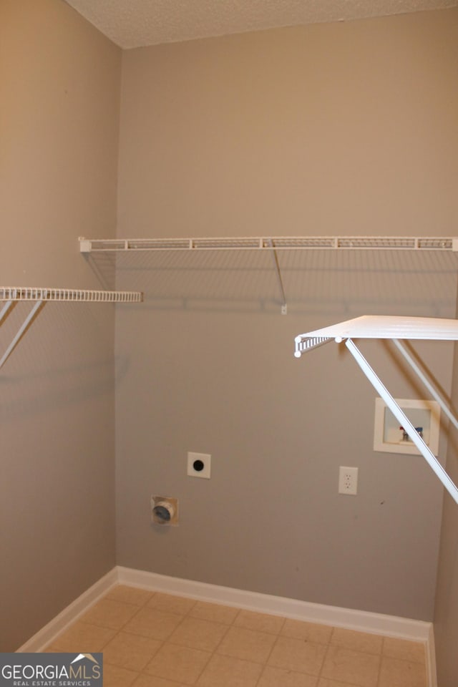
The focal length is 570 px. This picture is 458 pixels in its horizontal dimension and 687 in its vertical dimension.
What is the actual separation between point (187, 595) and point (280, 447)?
0.80m

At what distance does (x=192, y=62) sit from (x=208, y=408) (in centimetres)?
145

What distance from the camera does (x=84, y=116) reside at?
7.30 ft

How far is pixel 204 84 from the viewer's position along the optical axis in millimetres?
2334

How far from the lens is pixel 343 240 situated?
2045 mm

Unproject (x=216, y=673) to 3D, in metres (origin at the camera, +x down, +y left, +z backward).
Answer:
(1.17, 0.04, -2.01)

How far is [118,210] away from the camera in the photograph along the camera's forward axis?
2.49 m

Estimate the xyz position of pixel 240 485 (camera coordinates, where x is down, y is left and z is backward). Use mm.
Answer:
(602, -47, -2396)

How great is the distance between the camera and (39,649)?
2.06 meters

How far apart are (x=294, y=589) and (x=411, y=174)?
173 centimetres

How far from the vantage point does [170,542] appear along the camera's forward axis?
8.25 feet

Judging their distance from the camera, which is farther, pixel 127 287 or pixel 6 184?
pixel 127 287

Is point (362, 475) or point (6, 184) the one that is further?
point (362, 475)

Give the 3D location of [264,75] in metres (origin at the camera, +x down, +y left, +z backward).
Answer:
(-1.07, -0.14, -2.26)

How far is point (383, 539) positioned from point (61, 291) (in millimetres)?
1553

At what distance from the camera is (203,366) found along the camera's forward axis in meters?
2.40

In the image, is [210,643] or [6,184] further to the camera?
[210,643]

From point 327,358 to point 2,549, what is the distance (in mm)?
1356

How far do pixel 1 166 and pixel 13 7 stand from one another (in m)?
0.51

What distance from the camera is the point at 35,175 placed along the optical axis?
1.97 m

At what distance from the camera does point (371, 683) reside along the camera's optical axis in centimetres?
197
